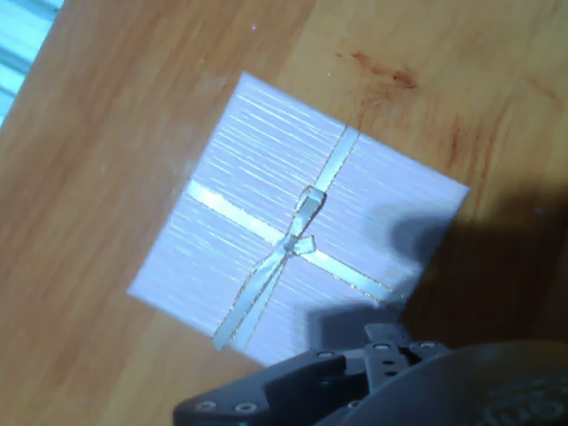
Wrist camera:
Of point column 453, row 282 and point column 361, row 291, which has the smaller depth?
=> point column 361, row 291
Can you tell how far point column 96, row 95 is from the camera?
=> 0.415 metres
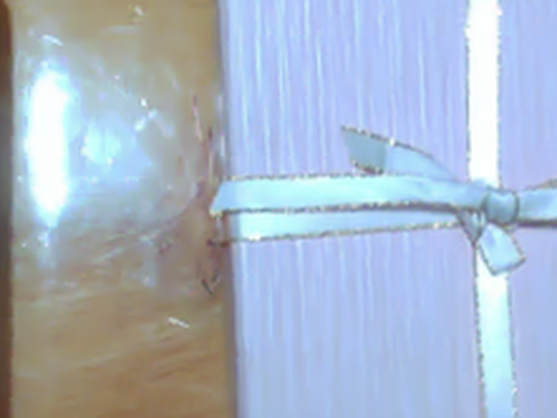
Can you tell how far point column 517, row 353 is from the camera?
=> 0.313 metres
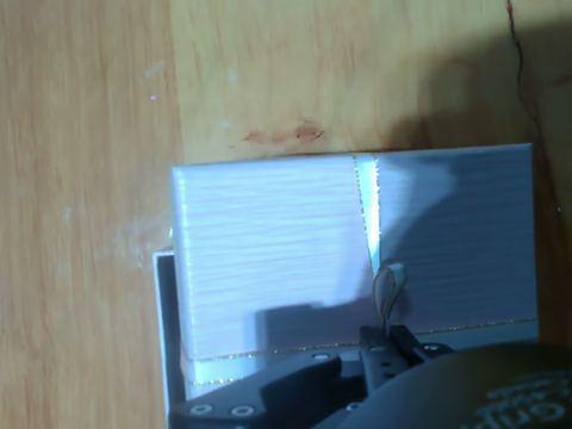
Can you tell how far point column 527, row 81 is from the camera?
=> 0.344 metres
